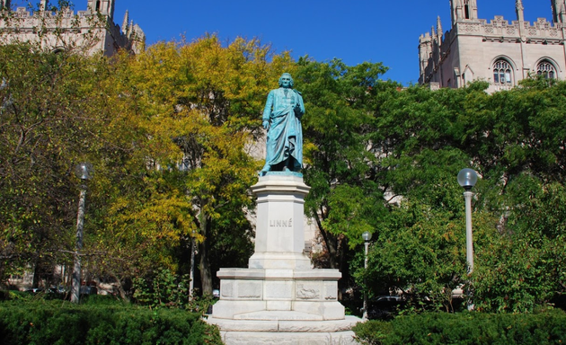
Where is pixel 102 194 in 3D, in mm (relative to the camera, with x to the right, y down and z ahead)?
(-5996, 733, 16516)

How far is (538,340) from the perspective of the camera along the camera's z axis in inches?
305

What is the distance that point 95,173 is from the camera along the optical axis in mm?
14492

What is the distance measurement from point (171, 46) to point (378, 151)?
1232 centimetres

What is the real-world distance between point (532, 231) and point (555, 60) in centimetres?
4677

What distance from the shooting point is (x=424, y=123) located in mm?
25234

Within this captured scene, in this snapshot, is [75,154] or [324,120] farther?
[324,120]

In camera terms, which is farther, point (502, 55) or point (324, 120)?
point (502, 55)

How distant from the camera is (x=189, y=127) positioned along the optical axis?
21.0m

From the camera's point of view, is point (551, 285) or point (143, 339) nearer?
point (143, 339)

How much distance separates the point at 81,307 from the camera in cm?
930

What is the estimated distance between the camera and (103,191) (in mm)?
16688

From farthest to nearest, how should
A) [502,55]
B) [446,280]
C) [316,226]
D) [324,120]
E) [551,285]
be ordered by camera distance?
[502,55]
[316,226]
[324,120]
[446,280]
[551,285]

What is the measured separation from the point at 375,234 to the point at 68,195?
49.2 ft

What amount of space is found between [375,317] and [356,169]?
7.58 metres

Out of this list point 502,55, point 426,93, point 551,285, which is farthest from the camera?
point 502,55

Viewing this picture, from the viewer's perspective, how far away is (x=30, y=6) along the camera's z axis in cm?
1343

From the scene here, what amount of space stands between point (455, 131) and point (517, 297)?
15.5 meters

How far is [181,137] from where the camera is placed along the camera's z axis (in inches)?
886

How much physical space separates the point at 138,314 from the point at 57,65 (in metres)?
7.34

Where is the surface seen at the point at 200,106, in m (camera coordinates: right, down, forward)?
(-3.93, -3.16, 23.73)

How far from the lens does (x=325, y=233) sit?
2672 cm

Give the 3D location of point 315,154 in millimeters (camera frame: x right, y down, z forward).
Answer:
(1675, -895, 25344)
